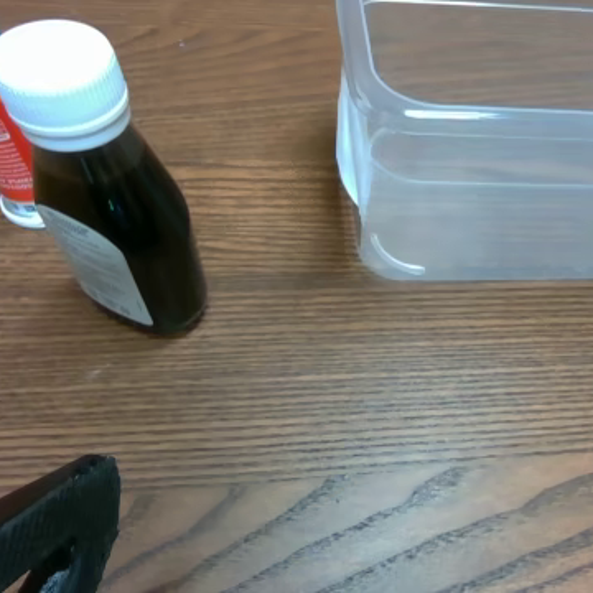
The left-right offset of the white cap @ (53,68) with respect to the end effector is 8 centimetres to the left.
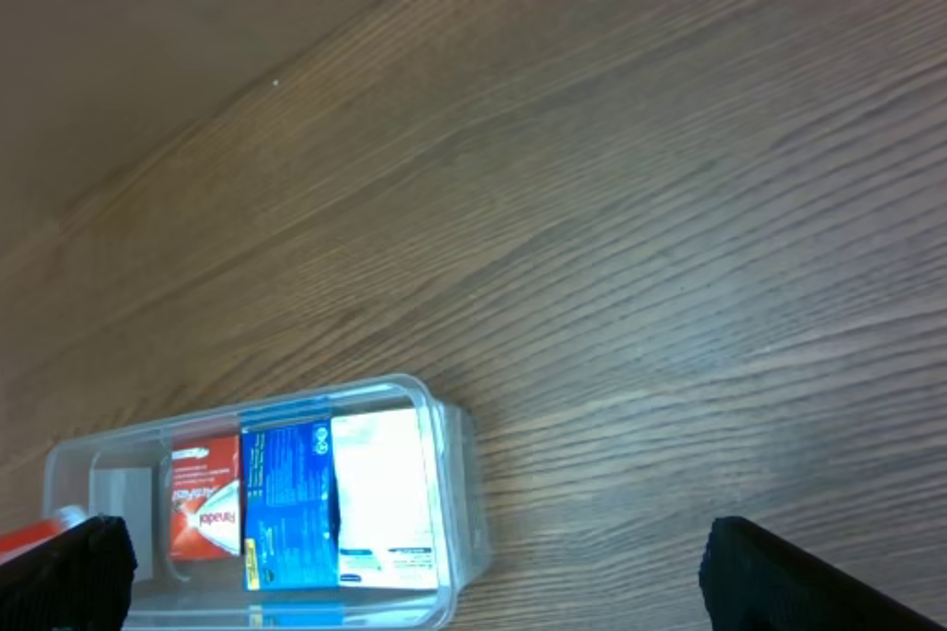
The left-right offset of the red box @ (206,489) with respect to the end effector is 16 centimetres to the left.
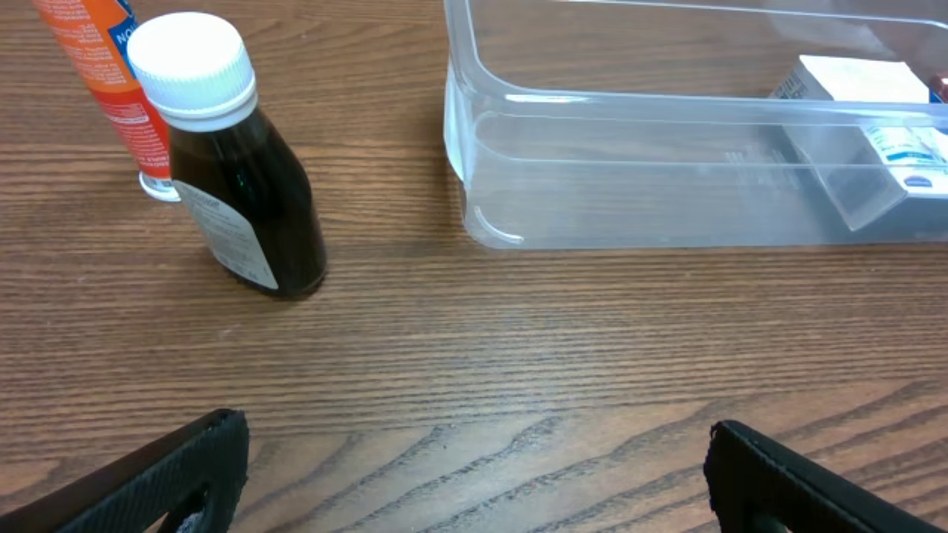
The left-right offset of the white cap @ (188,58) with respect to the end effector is 8 centimetres to the left.
